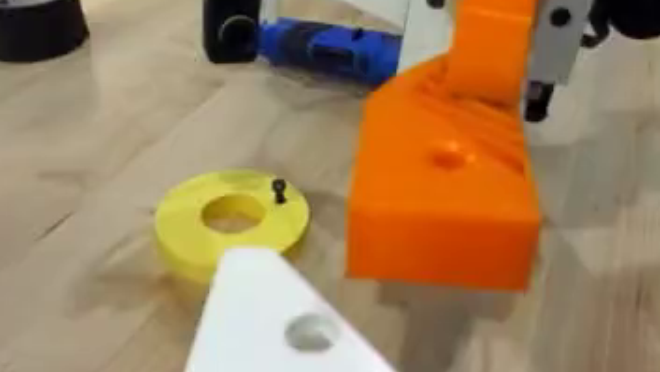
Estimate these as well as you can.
Pick the nearer of the spot at (243, 371) and the spot at (83, 21).
a: the spot at (83, 21)
b: the spot at (243, 371)
b
how much behind the spot at (559, 167) is the spot at (300, 12)
a: 205 millimetres
b: 131 millimetres
c: 320 millimetres
a
Give the depth of the spot at (262, 70) relative to the camera.
a: 591 millimetres
b: 280 millimetres
a
Who's closer to the camera, the spot at (34, 195) or the spot at (391, 227)?
a: the spot at (34, 195)
b: the spot at (391, 227)
b
Estimate the real-world distance between the spot at (83, 21) and the spot at (34, 195).
a: 226 millimetres
b: 126 millimetres
c: 404 millimetres
a
